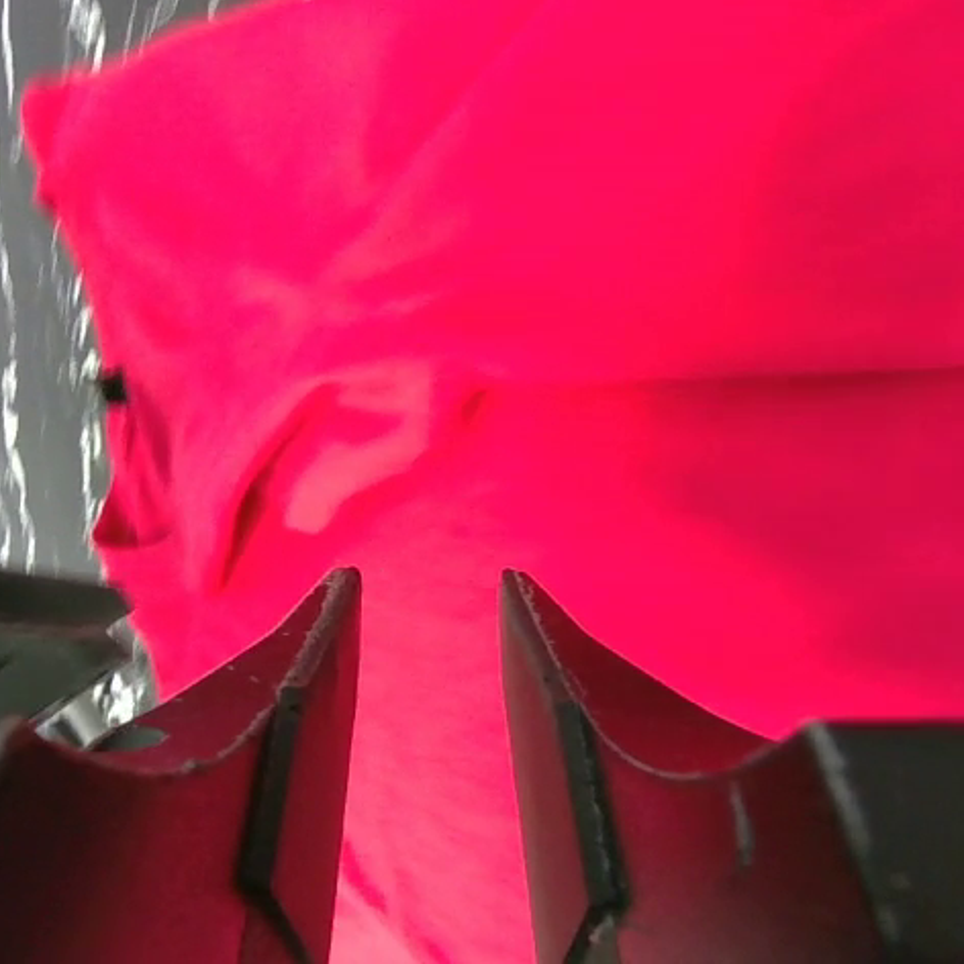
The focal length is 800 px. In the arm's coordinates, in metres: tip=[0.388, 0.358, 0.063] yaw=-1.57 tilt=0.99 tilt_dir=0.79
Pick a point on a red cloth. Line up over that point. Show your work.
Red cloth: pixel (654, 299)
Going straight down, the gripper lands at: (579, 534)
Gap right in the image ≈ 0.021 m
Gap up in the image ≈ 0.052 m
Image right, in the arm's axes = (cos(yaw), sin(yaw)) = (cos(-1.57), sin(-1.57)) = (0.001, -1.000)
Image up, in the arm's axes = (-sin(yaw), cos(yaw)) = (1.000, 0.001)
Move = gap right × image right + gap up × image up = 0.021 × (0.001, -1.000) + 0.052 × (1.000, 0.001) = (0.052, -0.021) m
Goal = tip + move = (0.388, 0.358) + (0.052, -0.021) = (0.440, 0.337) m
Distance to move = √(0.052² + (-0.021)²) = 0.056 m
Already lined up (within 0.02 m)? 0.056 ≥ 0.02, so no
